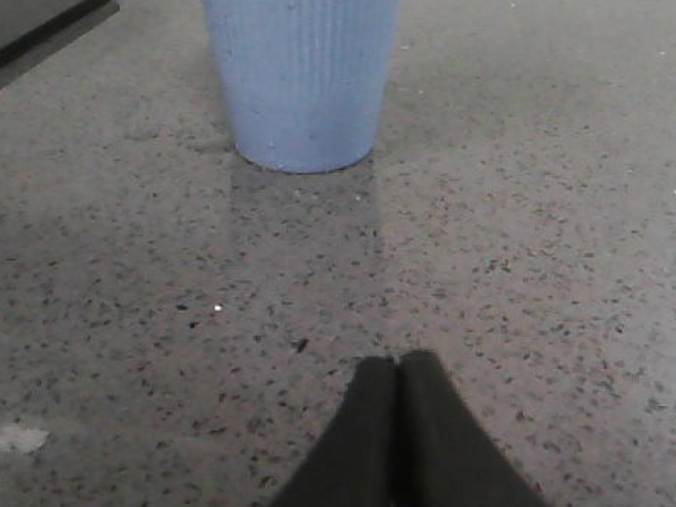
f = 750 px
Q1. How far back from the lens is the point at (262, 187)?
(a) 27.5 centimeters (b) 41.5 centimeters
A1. a

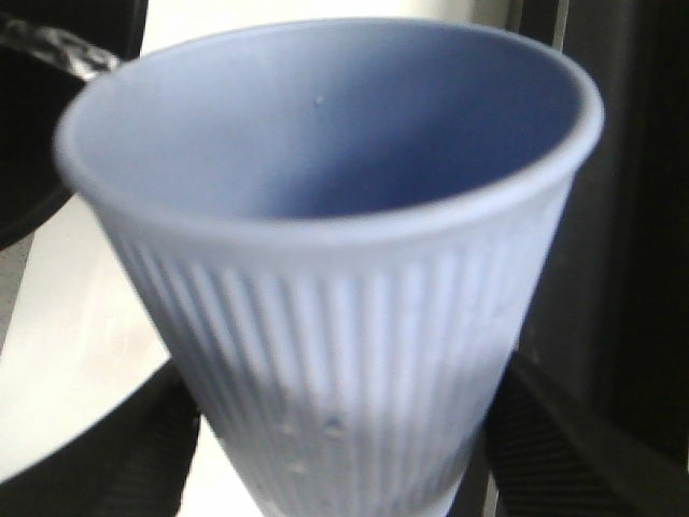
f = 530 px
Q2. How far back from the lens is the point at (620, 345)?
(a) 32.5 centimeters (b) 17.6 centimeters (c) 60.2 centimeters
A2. a

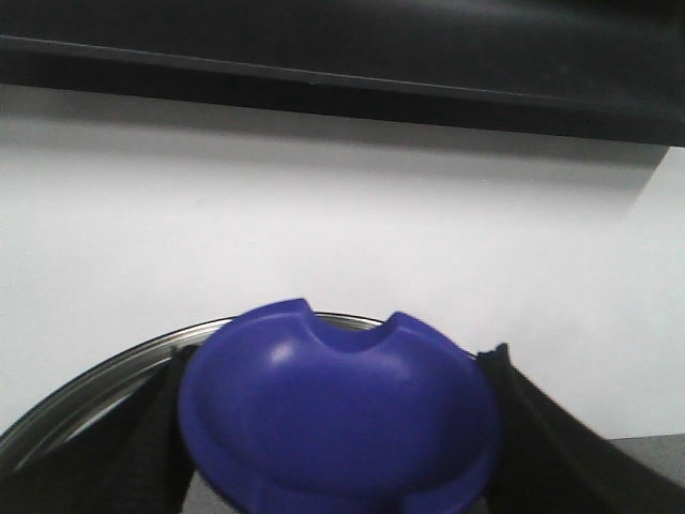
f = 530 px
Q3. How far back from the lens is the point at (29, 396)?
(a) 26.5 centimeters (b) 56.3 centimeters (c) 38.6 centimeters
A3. c

